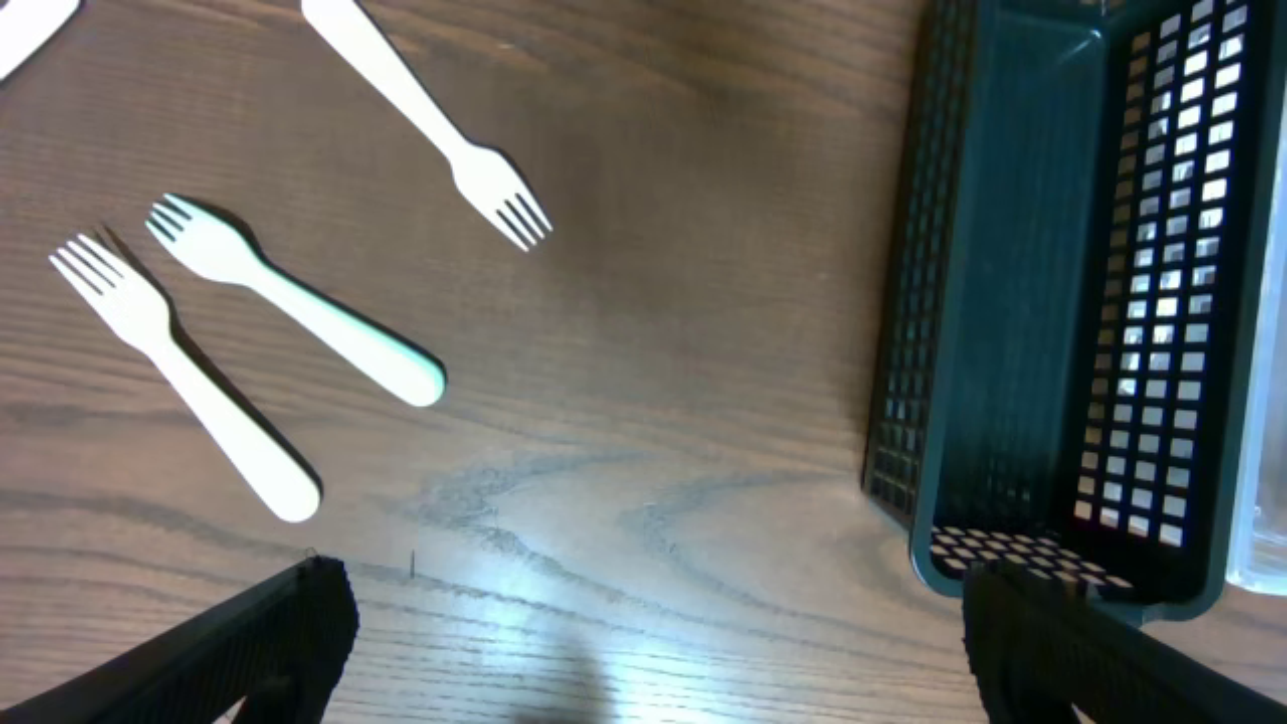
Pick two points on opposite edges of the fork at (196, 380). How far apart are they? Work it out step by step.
True size ≈ 16.8 cm
Edges: (72, 241), (313, 511)
Size in pixels = √((313 − 72)² + (511 − 241)²) = 362 px
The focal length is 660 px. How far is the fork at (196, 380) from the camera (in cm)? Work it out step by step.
Depth = focal length × true size ÷ size in pixels = 660 × 16.8 ÷ 362 = 30.6 cm
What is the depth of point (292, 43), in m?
0.310
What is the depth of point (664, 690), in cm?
32.3
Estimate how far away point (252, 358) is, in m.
0.308
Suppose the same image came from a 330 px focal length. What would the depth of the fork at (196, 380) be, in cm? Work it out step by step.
Depth = focal length × true size ÷ size in pixels = 330 × 16.8 ÷ 362 = 15.3 cm
